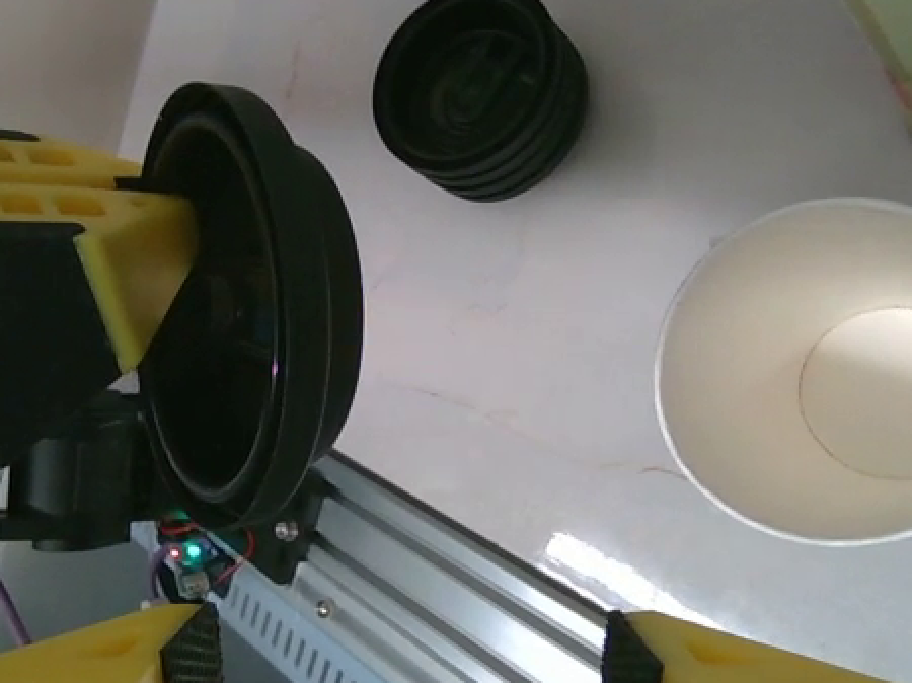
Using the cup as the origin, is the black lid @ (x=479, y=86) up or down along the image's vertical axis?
up
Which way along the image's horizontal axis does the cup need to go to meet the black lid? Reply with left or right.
left
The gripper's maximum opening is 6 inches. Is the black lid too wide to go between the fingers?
no
